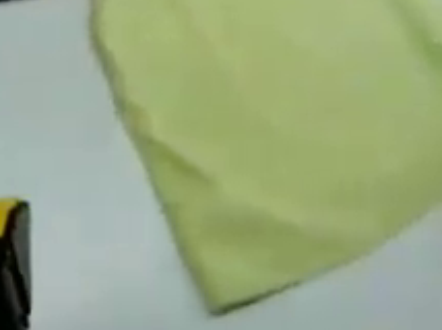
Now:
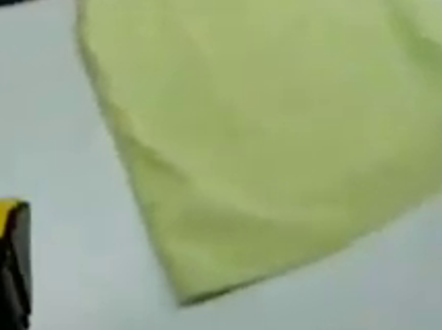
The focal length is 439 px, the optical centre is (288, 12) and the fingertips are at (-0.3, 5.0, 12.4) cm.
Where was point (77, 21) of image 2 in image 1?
[91, 17]
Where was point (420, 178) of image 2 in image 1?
[436, 183]
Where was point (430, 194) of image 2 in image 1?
[440, 200]
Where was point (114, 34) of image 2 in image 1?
[129, 31]
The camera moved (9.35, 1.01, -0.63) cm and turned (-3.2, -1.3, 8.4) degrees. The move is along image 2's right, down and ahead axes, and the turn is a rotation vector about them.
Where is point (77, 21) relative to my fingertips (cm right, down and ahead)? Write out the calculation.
In image 1: (91, 17)
Lens distortion: too large to triangulate
Depth by eye ≈ 28.2 cm
Right of the camera ≈ -14.8 cm
Down from the camera ≈ 0.6 cm
From the fingertips = (right, down, depth) - fingertips = (-14.8, 0.6, 28.2) - (-0.3, 5.0, 12.4) = (-14.5, -4.4, 15.8) cm
Would closing now pinch that exact spot? no
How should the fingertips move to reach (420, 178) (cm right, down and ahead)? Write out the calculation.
In image 1: (436, 183)
Lens distortion: too large to triangulate
Depth by eye ≈ 26.3 cm
Right of the camera ≈ 8.6 cm
Down from the camera ≈ 10.8 cm
From the fingertips = (right, down, depth) - fingertips = (8.6, 10.8, 26.3) - (-0.3, 5.0, 12.4) = (8.9, 5.8, 13.9) cm
Would closing now pinch that exact spot? no
